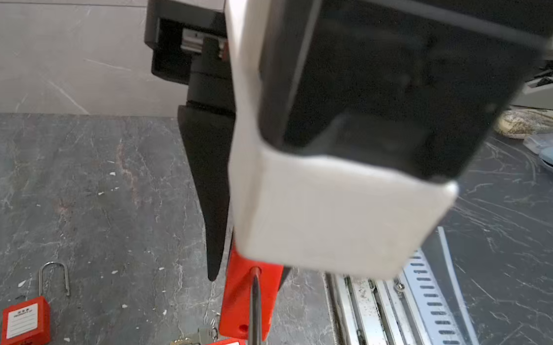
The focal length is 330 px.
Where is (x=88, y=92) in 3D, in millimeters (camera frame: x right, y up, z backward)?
(-412, 161, -715)

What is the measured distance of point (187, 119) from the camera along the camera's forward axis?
0.386ft

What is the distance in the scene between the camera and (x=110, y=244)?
0.420 m

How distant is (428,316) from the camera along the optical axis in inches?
14.78

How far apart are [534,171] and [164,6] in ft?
2.308

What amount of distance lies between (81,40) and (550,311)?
85.4 cm

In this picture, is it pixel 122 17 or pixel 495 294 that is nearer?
pixel 495 294

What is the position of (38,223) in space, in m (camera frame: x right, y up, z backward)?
(-0.335, -0.068, -0.439)

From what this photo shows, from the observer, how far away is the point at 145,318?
0.346m

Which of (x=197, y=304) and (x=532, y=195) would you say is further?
(x=532, y=195)

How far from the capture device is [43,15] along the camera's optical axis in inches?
24.81

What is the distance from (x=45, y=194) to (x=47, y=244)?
0.353 feet

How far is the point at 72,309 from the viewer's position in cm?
34.5

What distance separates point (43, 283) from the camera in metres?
0.368

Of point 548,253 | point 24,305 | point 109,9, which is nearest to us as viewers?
point 24,305

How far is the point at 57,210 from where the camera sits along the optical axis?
46.1 cm

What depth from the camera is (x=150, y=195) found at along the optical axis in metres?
0.501

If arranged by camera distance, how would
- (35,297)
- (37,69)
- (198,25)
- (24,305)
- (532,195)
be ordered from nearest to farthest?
(198,25)
(24,305)
(35,297)
(532,195)
(37,69)

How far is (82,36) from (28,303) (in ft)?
1.698

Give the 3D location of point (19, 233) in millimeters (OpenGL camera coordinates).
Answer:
(-350, -78, -422)

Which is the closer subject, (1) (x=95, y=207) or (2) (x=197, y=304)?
(2) (x=197, y=304)

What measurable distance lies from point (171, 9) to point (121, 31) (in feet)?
2.105

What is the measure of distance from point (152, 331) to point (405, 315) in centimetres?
28.5
